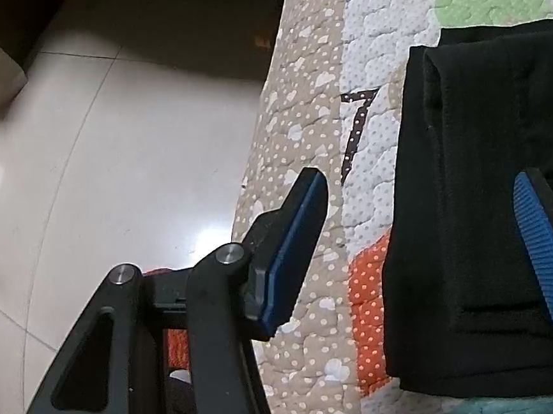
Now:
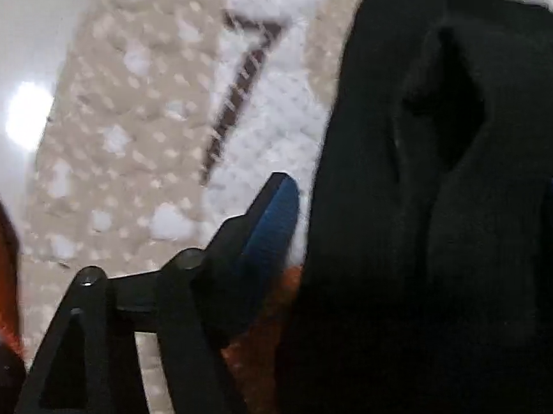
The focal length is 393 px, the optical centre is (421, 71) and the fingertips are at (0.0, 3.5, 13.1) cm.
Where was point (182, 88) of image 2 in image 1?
[324, 139]
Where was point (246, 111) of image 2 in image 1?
[361, 141]
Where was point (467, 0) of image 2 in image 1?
[475, 36]
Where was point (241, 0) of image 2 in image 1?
[347, 84]
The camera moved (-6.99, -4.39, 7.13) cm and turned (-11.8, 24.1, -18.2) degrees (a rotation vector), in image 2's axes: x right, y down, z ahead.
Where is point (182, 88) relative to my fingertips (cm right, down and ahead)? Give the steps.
In image 1: (324, 139)
Lens distortion: large, but it mostly cancels out here
With the camera's turn undone = (324, 139) rotated by (11.8, -24.1, 18.2) degrees = (111, -8)
Disparity in y = -8 - 88 = -96 px
Pixels from centre = -8 - 71 = -79 px
Depth = (focal length * move down - pixels from centre * move ahead) / disparity = (393 * (-4.39) - (-79) * 7.13) / (-96) = (-1725.27 - (-563.27)) / (-96) = -1162 / (-96) = 12.1 cm
Right of the camera: about -8.5 cm
Down from the camera: about 0.6 cm
Offset = (right, down, depth) - fingertips = (-8.5, 0.6, 12.1) - (0.0, 3.5, 13.1) = (-8.5, -2.9, -1.0) cm
Between the fingers? no
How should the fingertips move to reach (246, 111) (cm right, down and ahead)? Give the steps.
In image 1: (361, 141)
Lens distortion: large, but it mostly cancels out here
With the camera's turn undone = (361, 141) rotated by (11.8, -24.1, 18.2) degrees = (162, 9)
Disparity in y = 9 - 111 = -102 px
Pixels from centre = 9 - 71 = -62 px
Depth = (focal length * move down - pixels from centre * move ahead) / disparity = (393 * (-4.39) - (-62) * 7.13) / (-102) = (-1725.27 - (-442.06)) / (-102) = -1283.21 / (-102) = 12.6 cm
Right of the camera: about -6.1 cm
Down from the camera: about 1.4 cm
Offset = (right, down, depth) - fingertips = (-6.1, 1.4, 12.6) - (0.0, 3.5, 13.1) = (-6.1, -2.1, -0.5) cm
Between the fingers? no
